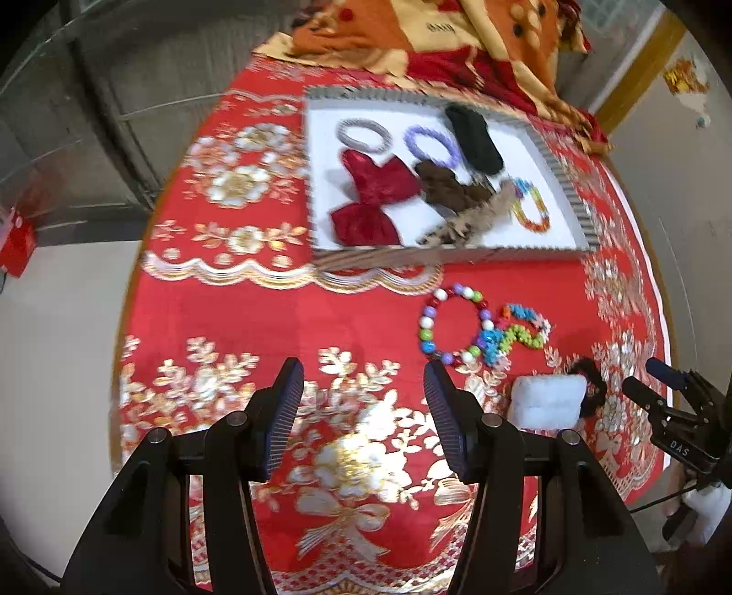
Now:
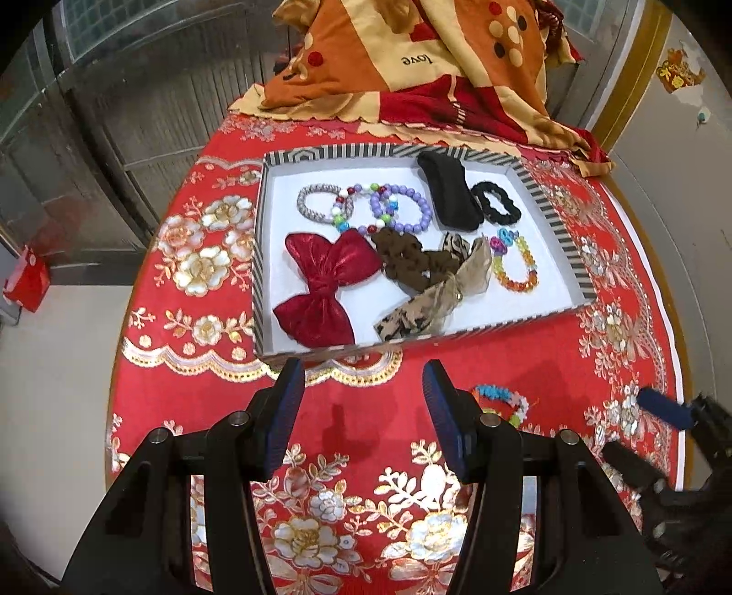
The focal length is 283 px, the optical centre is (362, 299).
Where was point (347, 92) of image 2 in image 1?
[375, 48]
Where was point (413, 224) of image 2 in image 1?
[445, 161]
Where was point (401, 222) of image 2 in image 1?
[435, 158]
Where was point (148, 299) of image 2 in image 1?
[176, 212]
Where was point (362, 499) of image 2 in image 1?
[411, 411]
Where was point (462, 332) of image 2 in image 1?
[498, 249]
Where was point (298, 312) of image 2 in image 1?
[352, 217]
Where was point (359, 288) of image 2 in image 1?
[402, 207]
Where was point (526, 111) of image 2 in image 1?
[538, 87]
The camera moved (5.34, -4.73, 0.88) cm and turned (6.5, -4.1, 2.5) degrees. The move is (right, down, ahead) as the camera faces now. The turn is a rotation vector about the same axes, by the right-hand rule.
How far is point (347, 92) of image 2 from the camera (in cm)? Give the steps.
Same point in image 1: (375, 48)
Lens distortion: too large to triangulate
Depth: about 36.9 cm
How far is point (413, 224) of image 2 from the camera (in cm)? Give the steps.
Same point in image 1: (445, 161)
Lens distortion: too large to triangulate
Depth: about 28.1 cm
